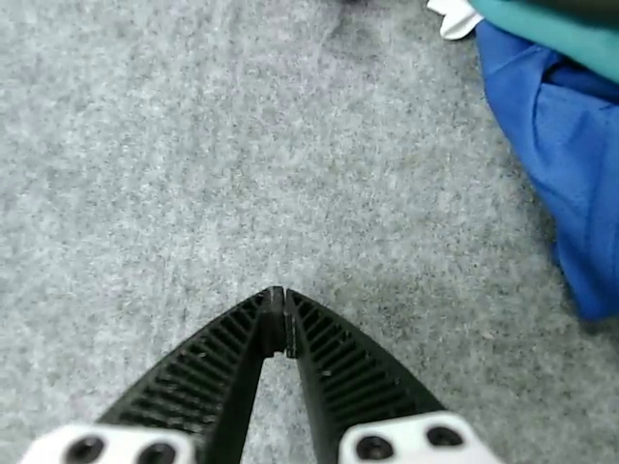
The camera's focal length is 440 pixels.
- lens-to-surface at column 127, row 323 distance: 0.151 meters
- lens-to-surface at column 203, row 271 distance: 0.149 meters
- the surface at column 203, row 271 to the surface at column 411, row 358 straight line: 0.072 meters
